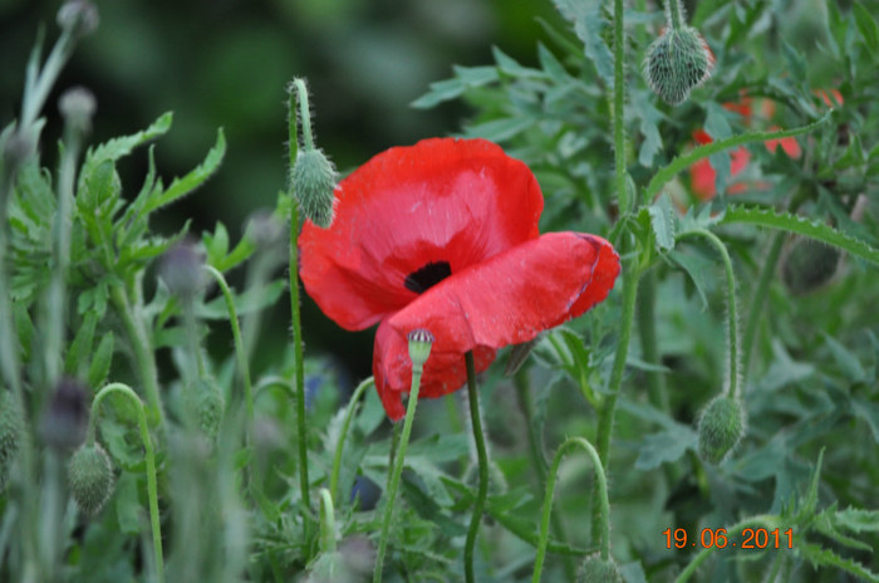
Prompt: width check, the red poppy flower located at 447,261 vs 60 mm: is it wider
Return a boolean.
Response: true

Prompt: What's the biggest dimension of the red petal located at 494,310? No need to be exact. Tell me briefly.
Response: 65 mm.

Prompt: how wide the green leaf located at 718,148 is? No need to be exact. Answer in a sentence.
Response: I'd put it at 9 mm.

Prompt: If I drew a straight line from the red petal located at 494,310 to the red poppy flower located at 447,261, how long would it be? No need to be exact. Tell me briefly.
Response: Around 40 mm, point to point.

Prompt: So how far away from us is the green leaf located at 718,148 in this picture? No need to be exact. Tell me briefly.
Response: Close to 482 mm.

